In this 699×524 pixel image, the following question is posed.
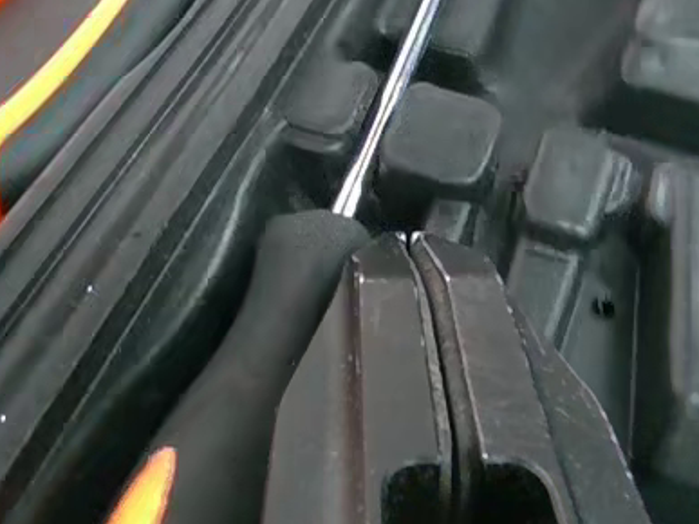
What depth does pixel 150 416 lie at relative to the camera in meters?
0.089

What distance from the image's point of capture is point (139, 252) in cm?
9.0

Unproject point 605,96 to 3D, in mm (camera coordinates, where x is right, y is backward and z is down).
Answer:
(47, -128, -30)

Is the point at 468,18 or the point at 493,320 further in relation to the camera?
the point at 468,18

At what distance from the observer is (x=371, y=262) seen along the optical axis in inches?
3.43

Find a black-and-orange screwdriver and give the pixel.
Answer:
[315, 259]

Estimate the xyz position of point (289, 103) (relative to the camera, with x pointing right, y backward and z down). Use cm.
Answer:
(-1.0, -11.2, -2.5)

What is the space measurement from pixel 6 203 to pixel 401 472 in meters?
0.071

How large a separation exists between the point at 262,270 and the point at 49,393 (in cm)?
3.1

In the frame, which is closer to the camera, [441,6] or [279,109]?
[279,109]

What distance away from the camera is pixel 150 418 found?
89 millimetres

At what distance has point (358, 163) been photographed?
0.111m

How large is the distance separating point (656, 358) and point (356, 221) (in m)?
0.045

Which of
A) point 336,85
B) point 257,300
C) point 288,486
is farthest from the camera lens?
point 336,85

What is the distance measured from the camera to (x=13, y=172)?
9.8 centimetres

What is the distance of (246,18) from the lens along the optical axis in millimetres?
116

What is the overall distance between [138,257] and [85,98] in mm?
31

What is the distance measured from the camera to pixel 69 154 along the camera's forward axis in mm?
96
